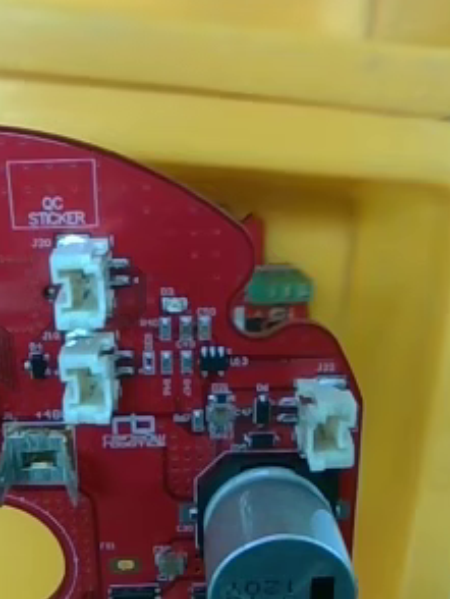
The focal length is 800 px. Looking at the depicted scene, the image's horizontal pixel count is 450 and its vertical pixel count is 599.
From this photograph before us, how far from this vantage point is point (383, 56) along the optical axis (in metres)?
0.19

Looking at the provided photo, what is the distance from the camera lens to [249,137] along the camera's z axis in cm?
18.5

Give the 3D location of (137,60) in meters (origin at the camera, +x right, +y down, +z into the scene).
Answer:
(-0.019, -0.052, 0.178)

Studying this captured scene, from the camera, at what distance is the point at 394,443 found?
22.2cm

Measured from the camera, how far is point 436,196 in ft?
0.68

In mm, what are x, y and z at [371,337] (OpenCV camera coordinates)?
(44, 12, 244)

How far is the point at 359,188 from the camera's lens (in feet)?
0.71

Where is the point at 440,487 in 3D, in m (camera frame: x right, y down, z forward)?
(0.056, 0.049, 0.209)

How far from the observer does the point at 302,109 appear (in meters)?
0.19

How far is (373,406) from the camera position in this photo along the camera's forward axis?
0.778ft

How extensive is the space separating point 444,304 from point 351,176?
4.0 cm

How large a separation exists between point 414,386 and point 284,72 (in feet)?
0.29

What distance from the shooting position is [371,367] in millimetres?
242

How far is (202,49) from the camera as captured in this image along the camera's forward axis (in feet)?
0.59

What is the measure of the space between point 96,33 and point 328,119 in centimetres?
5.5
